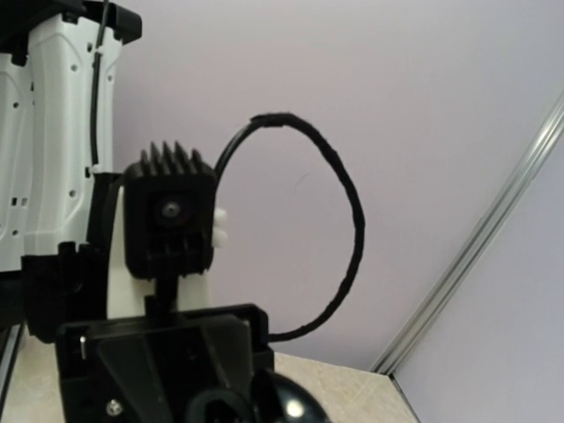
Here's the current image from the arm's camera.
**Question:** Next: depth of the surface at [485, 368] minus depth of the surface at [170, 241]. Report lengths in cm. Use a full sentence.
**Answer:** From the camera, the surface at [485, 368] is more distant than the surface at [170, 241] by 59.4cm.

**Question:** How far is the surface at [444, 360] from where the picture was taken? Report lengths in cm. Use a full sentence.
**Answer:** From the lens, the surface at [444, 360] is about 85.5cm away.

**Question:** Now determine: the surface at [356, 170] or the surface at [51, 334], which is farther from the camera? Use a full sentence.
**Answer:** Of the two, the surface at [356, 170] and the surface at [51, 334], the farther is the surface at [356, 170].

